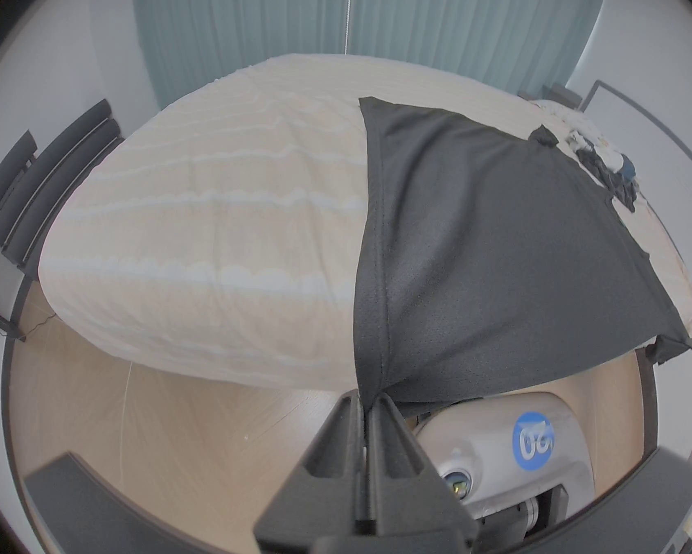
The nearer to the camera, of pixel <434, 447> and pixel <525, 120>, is pixel <434, 447>.
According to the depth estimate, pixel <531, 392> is 25.0 cm from the camera.
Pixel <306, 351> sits 15.1 cm from the camera.
